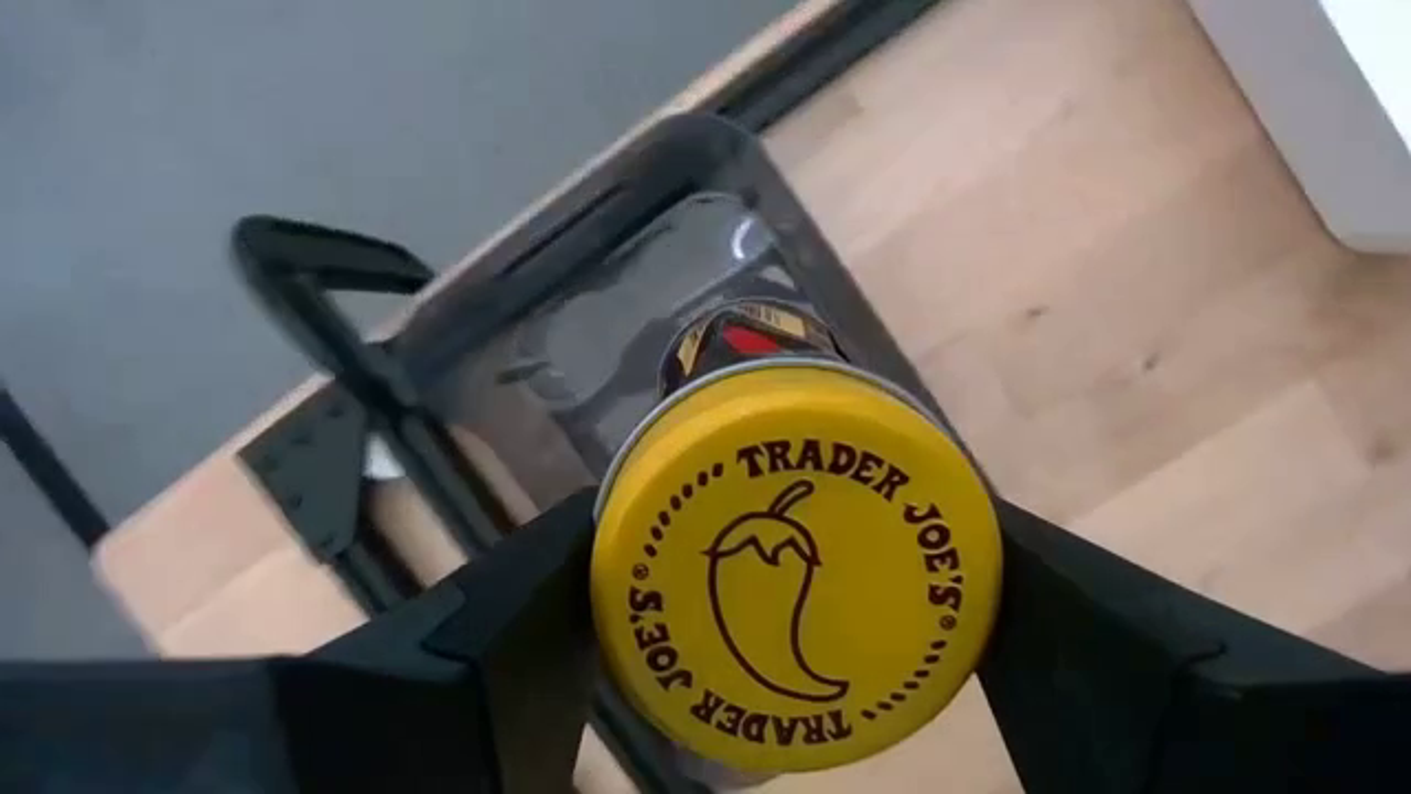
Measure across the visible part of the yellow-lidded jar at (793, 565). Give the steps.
Real size ≈ 4.6 cm
Edge pixels: (594, 546), (1000, 586)
Size in the image = sqrt((1000 - 594)^2 + (586 - 546)^2) = 408 px
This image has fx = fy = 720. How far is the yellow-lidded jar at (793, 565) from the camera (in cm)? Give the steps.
Depth = focal length * real size / size in the image = 720 * 4.6 / 408 = 8.1 cm
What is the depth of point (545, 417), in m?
0.307
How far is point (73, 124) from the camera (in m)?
1.154
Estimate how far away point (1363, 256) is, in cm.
27.8
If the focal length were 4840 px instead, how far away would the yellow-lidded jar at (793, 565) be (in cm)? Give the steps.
Depth = focal length * real size / size in the image = 4840 * 4.6 / 408 = 54.6 cm
